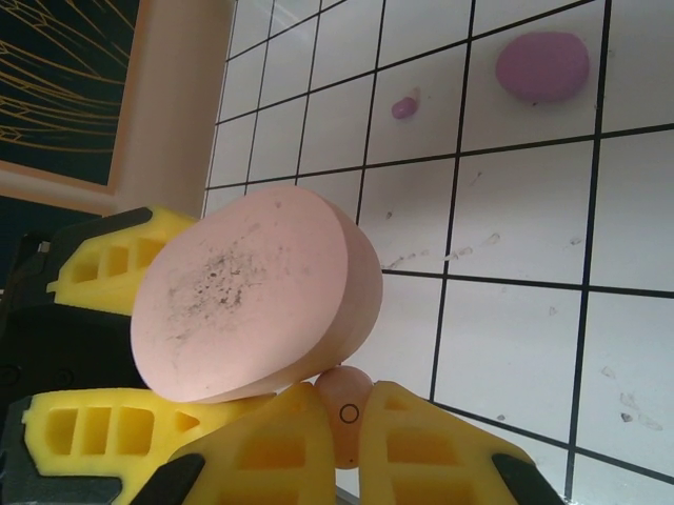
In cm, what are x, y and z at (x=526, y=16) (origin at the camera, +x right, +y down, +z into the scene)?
(14.5, -18.4, 31.5)

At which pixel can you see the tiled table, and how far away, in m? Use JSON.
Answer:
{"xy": [527, 348], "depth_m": 0.282}

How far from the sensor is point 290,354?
0.076 metres

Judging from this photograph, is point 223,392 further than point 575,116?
No

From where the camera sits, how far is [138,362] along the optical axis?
94 mm

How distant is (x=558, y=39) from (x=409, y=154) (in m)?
0.139

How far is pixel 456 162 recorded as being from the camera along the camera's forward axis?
0.339 m

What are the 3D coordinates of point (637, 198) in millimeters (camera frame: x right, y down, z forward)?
(183, -36, 251)

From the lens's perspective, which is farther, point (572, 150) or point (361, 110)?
point (361, 110)

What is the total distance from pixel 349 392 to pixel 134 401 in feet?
0.178

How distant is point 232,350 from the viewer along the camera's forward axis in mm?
79

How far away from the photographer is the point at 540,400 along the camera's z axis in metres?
0.272

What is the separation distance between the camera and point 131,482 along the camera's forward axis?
92mm

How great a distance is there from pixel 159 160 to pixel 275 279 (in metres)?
0.641

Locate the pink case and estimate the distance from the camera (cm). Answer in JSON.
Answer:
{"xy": [253, 299], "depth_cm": 7.9}

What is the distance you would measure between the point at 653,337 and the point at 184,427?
0.850 feet

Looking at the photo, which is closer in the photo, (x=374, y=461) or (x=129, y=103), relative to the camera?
(x=374, y=461)

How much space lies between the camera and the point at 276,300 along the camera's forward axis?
0.077m

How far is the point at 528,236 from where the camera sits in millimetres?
292
